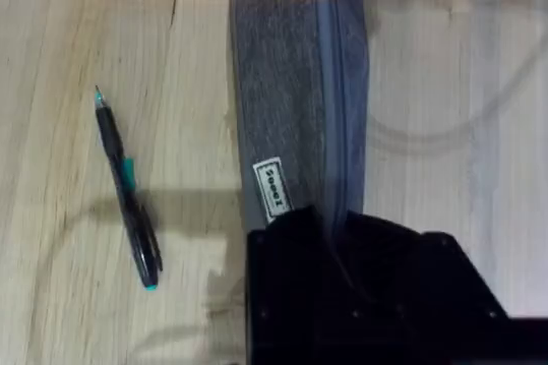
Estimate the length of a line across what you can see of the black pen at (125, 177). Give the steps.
Physical size ≈ 13.7 cm
Edges: (105, 100), (155, 286)
Apparent size = √((155 − 105)² + (286 − 100)²) = 193 px
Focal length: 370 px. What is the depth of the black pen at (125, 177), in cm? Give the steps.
Distance = focal length × physical size / apparent size = 370 × 13.7 / 193 = 26.3 cm
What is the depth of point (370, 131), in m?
0.272
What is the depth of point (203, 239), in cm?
25.9
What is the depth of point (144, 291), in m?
0.253
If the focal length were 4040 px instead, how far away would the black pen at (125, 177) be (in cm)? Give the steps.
Distance = focal length × physical size / apparent size = 4040 × 13.7 / 193 = 286.8 cm
